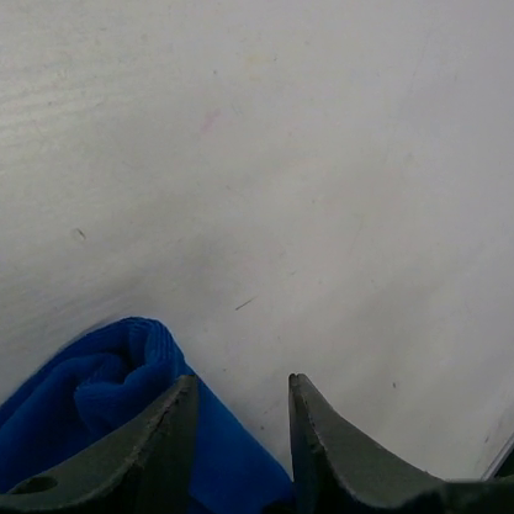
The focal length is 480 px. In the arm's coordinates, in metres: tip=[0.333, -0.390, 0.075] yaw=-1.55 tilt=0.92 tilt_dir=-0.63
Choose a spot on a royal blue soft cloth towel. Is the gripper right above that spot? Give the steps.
Royal blue soft cloth towel: at (107, 375)
Going straight down, the gripper lands at: (188, 356)
Gap right in the picture ≈ -0.025 m
Gap up in the picture ≈ -0.005 m
Picture right, in the arm's axes = (cos(yaw), sin(yaw)) = (cos(-1.55), sin(-1.55)) = (0.021, -1.000)
Picture up, in the arm's axes = (-sin(yaw), cos(yaw)) = (1.000, 0.021)
Move = gap right × picture right + gap up × picture up = -0.025 × (0.021, -1.000) + (-0.005) × (1.000, 0.021) = (-0.006, 0.025) m
Goal = tip + move = (0.333, -0.390) + (-0.006, 0.025) = (0.327, -0.365) m
Length of the move = √((-0.006)² + 0.025²) = 0.026 m
Lined up (within 0.02 m)? 0.026 ≥ 0.02, so no
